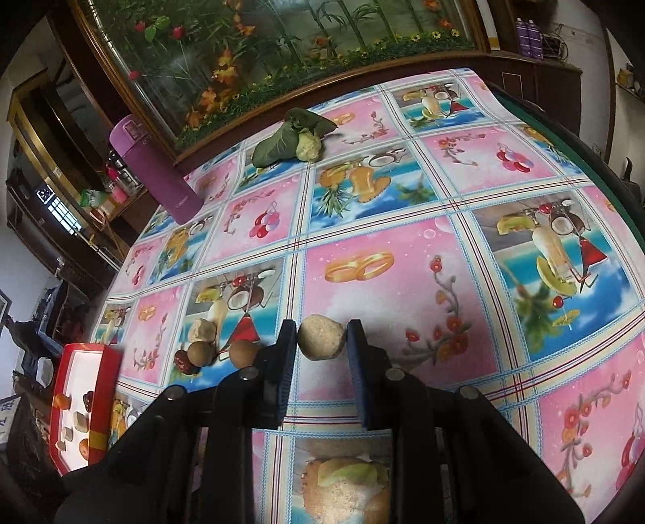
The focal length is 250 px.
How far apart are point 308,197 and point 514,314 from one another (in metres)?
0.229

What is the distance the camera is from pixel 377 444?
4.15 inches

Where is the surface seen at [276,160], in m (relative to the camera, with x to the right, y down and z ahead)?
(-0.068, -0.167, 0.365)

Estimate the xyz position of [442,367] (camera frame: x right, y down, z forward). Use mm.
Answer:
(69, 57, 118)

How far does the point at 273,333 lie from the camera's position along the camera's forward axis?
0.178m

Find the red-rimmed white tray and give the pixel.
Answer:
(87, 406)

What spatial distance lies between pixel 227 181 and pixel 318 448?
17.28 inches

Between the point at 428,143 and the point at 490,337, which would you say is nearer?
the point at 490,337

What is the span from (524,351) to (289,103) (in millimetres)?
1205

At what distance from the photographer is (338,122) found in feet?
1.171

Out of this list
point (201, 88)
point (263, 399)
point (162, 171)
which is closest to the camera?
point (263, 399)

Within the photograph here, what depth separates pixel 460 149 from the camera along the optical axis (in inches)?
8.84

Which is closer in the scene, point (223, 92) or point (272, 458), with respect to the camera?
point (272, 458)

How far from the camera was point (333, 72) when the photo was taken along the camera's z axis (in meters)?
0.887

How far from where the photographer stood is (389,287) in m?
0.164

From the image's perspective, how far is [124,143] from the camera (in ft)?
0.852

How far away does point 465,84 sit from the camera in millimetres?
276

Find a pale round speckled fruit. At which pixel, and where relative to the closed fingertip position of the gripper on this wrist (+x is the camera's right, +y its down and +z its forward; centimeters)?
(321, 336), offset (0.0, -0.3, -1.5)
